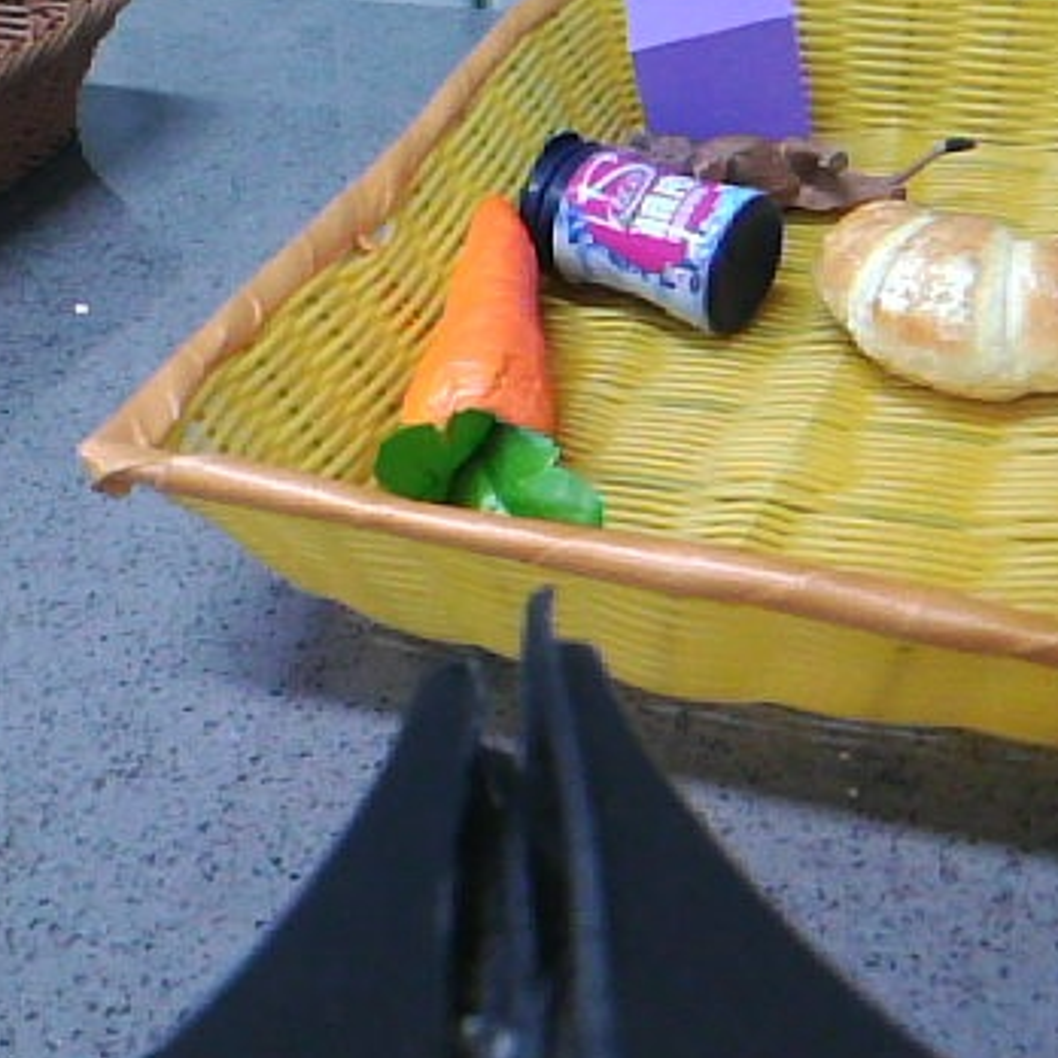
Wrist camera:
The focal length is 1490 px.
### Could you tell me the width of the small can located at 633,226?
1.7 inches.

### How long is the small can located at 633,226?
3.5 inches.

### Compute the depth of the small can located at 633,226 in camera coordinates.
18.9 inches.

